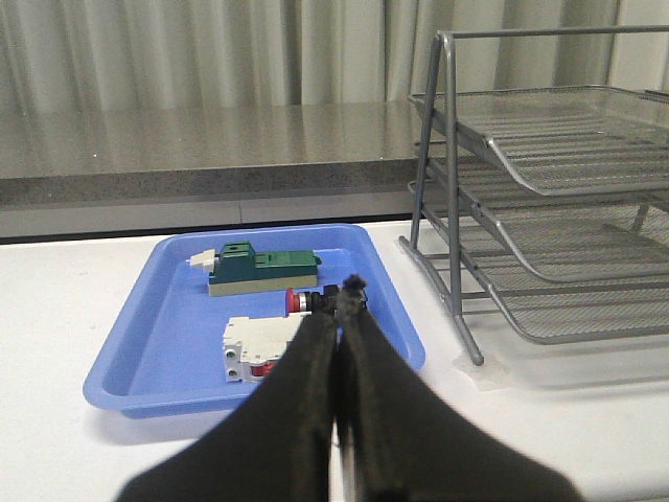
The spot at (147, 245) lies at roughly 70.6 cm from the camera.
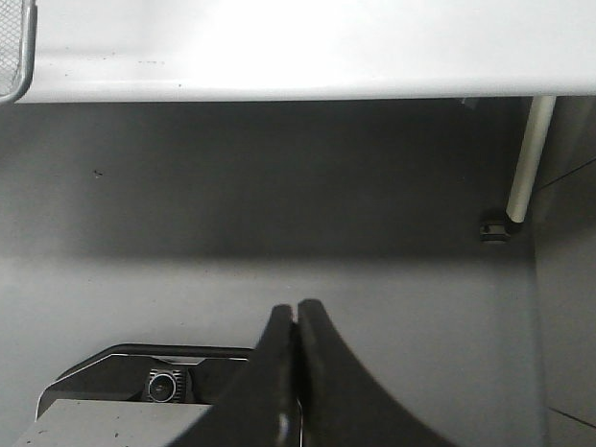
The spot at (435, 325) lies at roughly 106.2 cm from the camera.
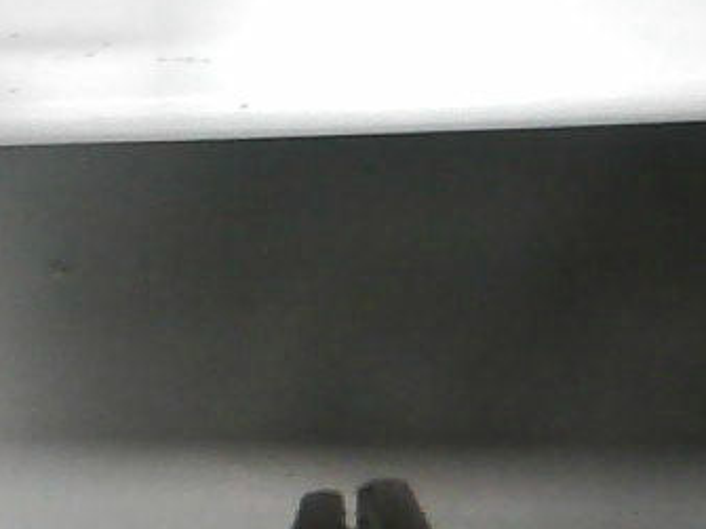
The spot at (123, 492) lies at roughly 114.5 cm from the camera.
